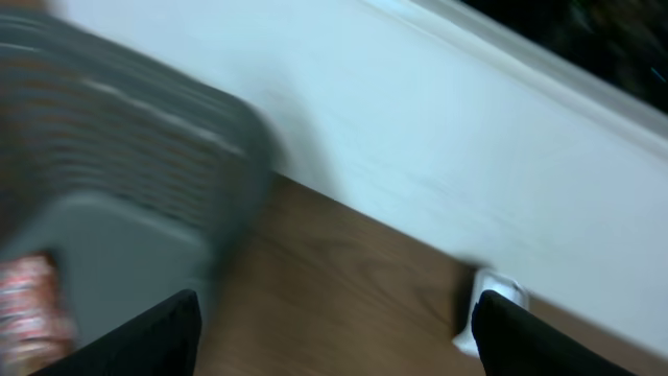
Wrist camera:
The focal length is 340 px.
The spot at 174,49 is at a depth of 48.0 cm.
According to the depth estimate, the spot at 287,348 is 48.2 cm from the camera.
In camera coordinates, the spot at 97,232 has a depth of 44.9 cm.
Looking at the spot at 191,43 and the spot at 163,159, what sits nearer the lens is the spot at 163,159.
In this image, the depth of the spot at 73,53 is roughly 30.6 cm.
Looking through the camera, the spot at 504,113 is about 41.1 cm away.
